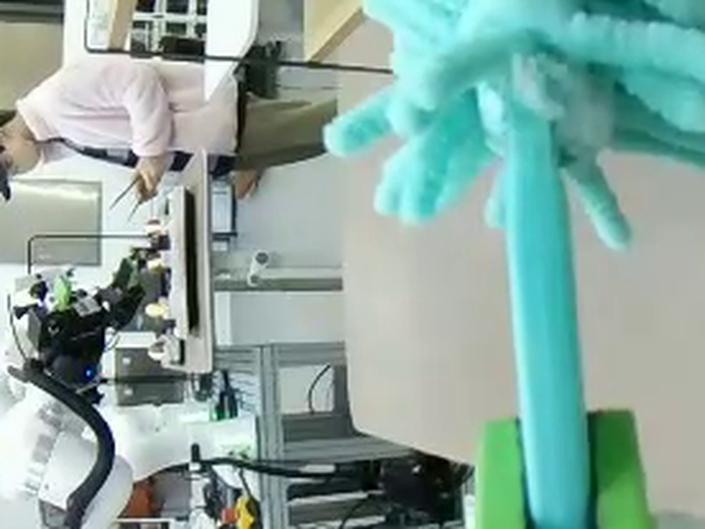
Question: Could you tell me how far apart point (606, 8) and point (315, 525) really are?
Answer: ~249.1 centimetres.

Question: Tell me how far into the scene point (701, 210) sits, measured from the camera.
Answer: ~65.3 centimetres.

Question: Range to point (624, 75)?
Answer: ~13.6 centimetres.

